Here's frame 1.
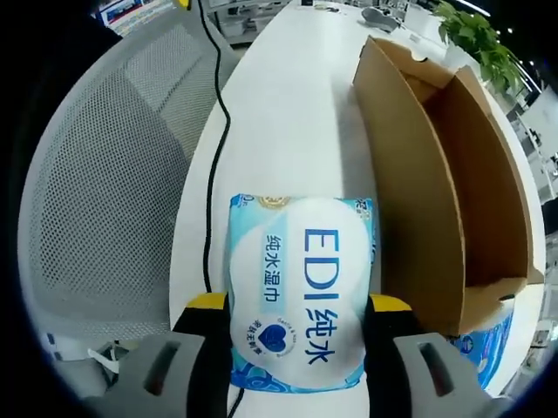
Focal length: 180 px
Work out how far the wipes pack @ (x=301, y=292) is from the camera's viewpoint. Approximately 8.2 cm
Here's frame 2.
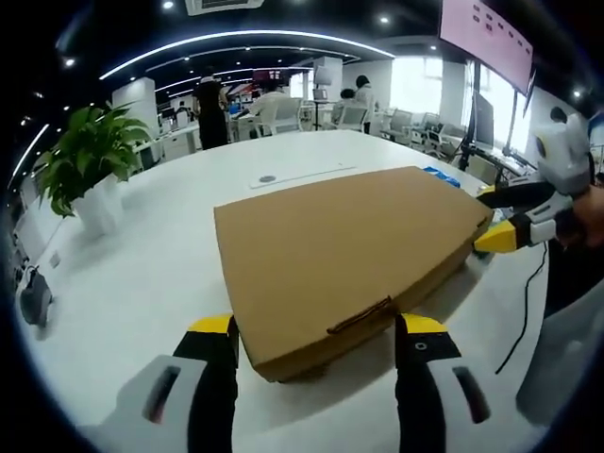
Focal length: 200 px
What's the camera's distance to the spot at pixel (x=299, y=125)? Approximately 230.9 cm
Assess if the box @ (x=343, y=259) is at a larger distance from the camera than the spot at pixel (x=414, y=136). No
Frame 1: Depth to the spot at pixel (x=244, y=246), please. Approximately 8.9 cm
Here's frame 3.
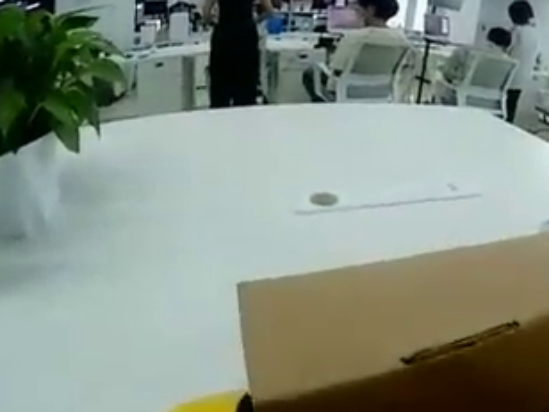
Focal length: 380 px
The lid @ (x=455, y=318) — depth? Approximately 10.8 cm
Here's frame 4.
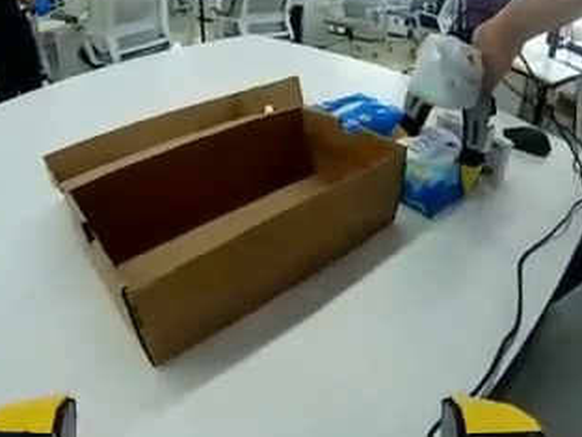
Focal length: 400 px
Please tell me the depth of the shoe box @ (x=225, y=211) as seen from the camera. Approximately 43.4 cm
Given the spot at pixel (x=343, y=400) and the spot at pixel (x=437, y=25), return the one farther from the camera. The spot at pixel (x=437, y=25)
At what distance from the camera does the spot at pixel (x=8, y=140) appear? Approximately 63.0 cm
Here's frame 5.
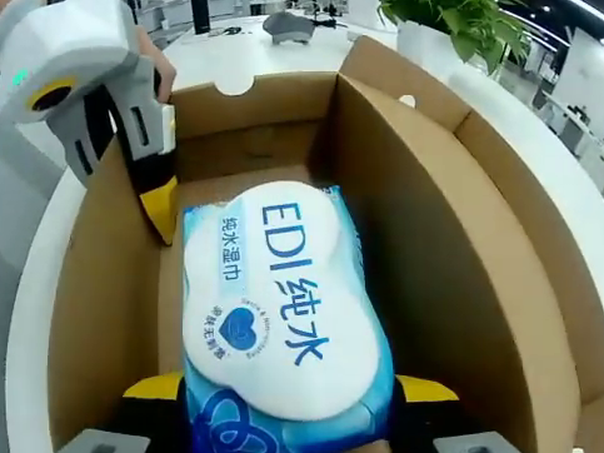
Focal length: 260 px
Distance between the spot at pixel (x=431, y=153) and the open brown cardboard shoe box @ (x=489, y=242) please Approximately 5.7 cm
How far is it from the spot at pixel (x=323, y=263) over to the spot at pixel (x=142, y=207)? Approximately 12.8 cm
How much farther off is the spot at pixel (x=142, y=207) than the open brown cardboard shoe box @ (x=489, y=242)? Approximately 6.0 cm
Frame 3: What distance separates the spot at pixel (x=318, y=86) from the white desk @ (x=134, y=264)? Approximately 246.0 cm
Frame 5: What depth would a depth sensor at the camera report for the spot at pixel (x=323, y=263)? Approximately 10.5 cm
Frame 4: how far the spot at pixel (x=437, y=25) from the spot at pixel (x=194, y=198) Approximately 431.4 cm
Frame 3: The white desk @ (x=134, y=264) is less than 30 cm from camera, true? No
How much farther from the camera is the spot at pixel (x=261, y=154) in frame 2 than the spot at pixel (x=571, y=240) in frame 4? 23.7 cm
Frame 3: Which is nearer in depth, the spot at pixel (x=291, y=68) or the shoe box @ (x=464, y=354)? The shoe box @ (x=464, y=354)
